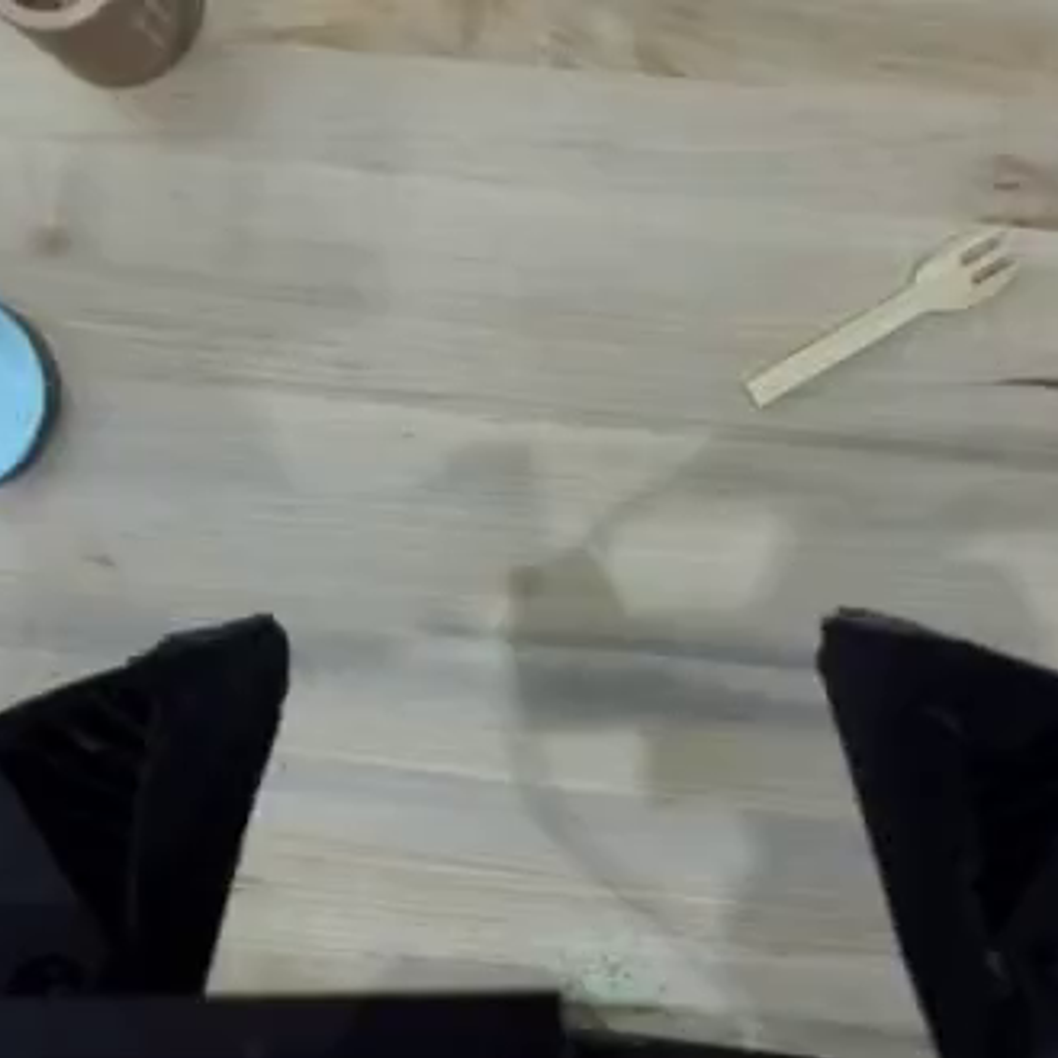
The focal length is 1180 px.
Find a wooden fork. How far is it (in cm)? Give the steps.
Position in the image: (963, 274)
Endpoints: (749, 380), (1008, 251)
Size in the image = √((1008 - 749)² + (380 - 251)²) = 289 px
Actual size ≈ 11.1 cm
Distance from the camera = focal length × actual size / size in the image = 1180 × 11.1 / 289 = 45.3 cm
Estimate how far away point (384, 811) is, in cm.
48.0
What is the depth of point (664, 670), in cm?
47.1
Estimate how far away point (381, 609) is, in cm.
47.6
